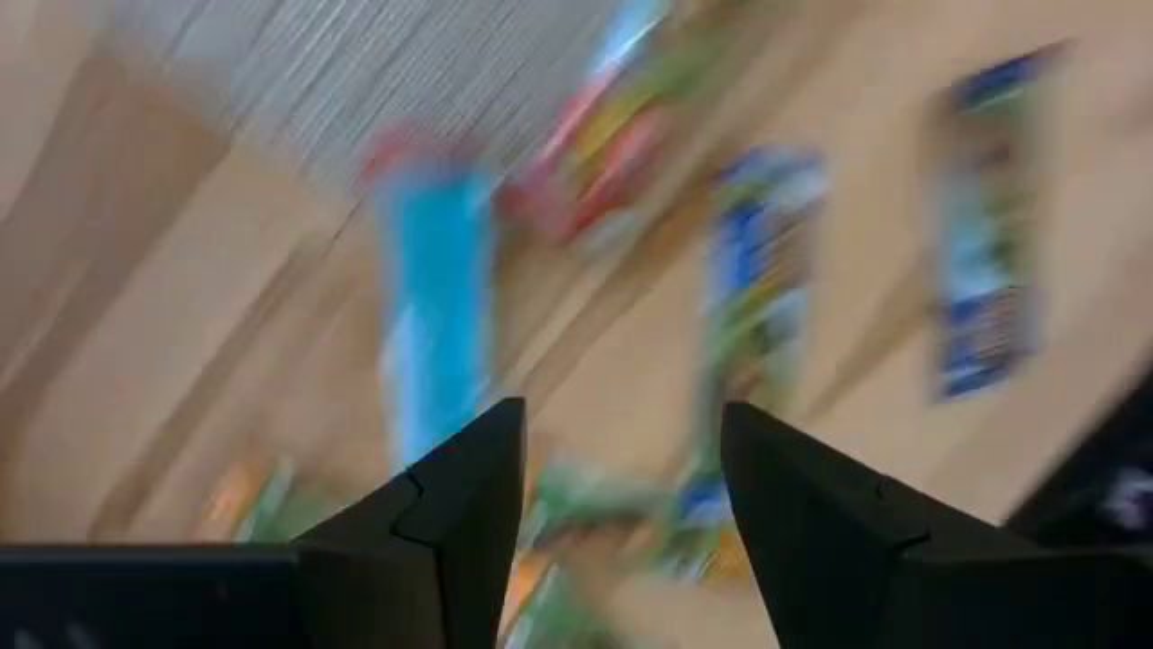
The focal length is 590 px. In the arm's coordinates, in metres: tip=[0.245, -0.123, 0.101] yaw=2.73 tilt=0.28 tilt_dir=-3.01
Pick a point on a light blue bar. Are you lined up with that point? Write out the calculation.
Light blue bar: pixel (433, 325)
Where the gripper would land: (540, 322)
Offset right in the image ≈ -0.038 m
Offset up in the image ≈ 0.001 m
Image right, in the arm's axes = (cos(yaw), sin(yaw)) = (cos(2.73), sin(2.73)) = (-0.916, 0.400)
Image up, in the arm's axes = (-sin(yaw), cos(yaw)) = (-0.400, -0.916)
Move = offset right × image right + offset up × image up = -0.038 × (-0.916, 0.400) + 0.001 × (-0.400, -0.916) = (0.034, -0.016) m
Goal = tip + move = (0.245, -0.123) + (0.034, -0.016) = (0.279, -0.139) m
Length of the move = √(0.034² + (-0.016)²) = 0.038 m
Lined up (within 0.02 m)? 0.038 ≥ 0.02, so no
